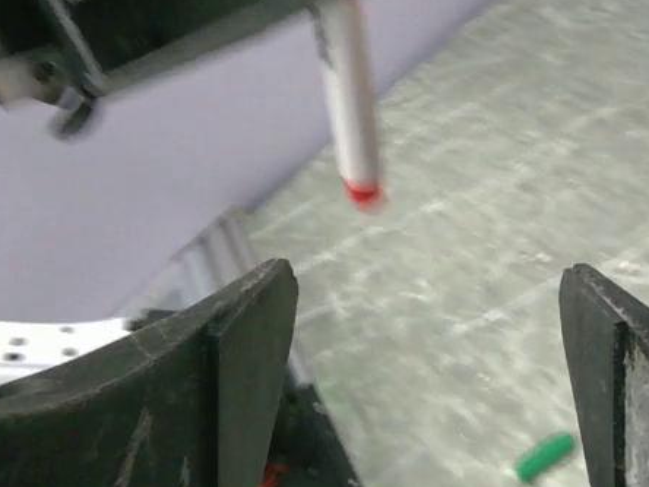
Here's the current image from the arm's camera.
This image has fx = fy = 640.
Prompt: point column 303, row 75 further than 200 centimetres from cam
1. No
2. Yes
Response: 1

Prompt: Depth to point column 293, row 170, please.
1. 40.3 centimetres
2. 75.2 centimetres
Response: 2

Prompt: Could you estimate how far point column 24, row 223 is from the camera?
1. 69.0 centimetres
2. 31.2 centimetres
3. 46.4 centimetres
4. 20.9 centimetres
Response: 1

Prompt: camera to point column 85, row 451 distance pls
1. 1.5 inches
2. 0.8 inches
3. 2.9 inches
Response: 3

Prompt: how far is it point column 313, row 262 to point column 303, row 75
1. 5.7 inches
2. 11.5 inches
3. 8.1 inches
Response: 3

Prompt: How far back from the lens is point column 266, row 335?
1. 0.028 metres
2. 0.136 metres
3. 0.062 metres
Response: 2

